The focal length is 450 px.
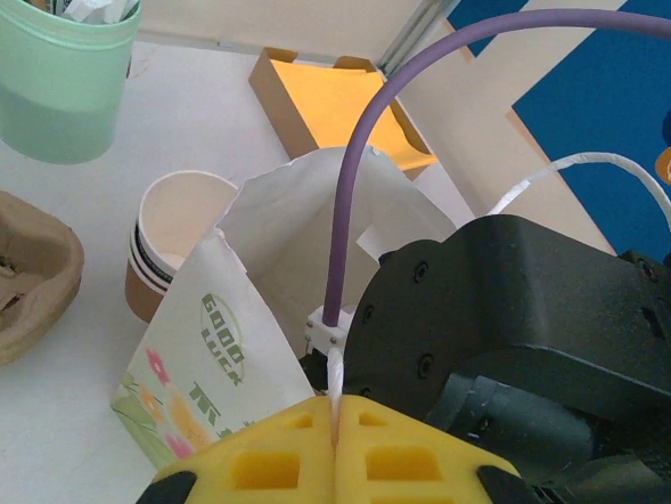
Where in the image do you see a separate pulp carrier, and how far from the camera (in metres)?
(9, 273), 0.313 metres

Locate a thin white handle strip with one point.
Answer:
[335,381]

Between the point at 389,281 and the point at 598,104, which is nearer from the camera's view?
the point at 389,281

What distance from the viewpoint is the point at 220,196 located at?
0.348 metres

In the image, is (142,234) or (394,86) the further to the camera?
(142,234)

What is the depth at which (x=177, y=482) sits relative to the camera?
0.198 ft

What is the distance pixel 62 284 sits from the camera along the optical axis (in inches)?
11.48

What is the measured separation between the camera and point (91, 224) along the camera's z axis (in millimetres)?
406

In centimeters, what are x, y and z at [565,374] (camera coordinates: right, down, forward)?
(4.7, 2.5, 9.2)

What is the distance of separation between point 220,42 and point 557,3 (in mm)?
513

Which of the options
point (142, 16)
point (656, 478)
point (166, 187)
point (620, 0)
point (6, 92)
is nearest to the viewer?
point (656, 478)

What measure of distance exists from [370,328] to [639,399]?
0.069 m

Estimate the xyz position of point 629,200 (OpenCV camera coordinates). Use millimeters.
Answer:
(428, -76, 654)

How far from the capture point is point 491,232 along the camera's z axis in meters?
0.106

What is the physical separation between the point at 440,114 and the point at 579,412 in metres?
0.814

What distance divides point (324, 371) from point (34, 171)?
353 mm

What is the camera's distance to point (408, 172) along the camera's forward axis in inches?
25.44

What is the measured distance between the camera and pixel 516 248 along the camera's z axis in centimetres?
10.1

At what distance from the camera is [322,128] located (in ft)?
1.964
